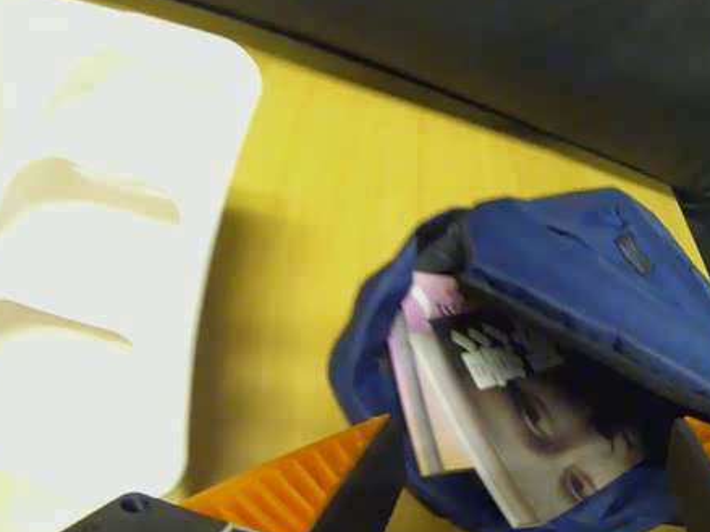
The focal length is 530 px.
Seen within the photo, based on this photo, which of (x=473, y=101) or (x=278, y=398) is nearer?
(x=278, y=398)

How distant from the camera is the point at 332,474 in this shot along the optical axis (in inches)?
4.76

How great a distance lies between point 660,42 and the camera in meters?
0.418

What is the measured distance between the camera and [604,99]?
511 millimetres

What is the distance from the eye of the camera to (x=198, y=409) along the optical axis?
1.139 feet

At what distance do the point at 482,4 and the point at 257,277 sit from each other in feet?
1.160

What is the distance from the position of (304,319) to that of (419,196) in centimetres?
19.5

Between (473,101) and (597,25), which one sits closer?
(597,25)

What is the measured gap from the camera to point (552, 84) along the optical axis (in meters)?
0.511

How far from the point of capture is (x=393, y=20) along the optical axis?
47.0 centimetres

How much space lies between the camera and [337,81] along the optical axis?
54.5 centimetres

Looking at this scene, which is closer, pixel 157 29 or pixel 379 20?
pixel 157 29

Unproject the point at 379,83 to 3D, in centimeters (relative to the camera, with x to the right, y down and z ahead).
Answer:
(1.8, -23.6, 56.6)

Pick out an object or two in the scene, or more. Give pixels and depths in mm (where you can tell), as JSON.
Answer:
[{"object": "dark photo cover", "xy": [531, 418]}, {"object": "blue schoolbag", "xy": [579, 280]}, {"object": "white bookshelf", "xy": [13, 232]}, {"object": "pink book", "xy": [411, 377]}, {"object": "yellow table", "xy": [353, 151], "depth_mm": 514}]

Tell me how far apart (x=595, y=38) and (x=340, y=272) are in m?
0.365

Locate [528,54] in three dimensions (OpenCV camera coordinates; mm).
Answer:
(171, -255, 481)

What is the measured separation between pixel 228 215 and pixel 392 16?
0.271 metres

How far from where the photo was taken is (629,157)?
23.64 inches
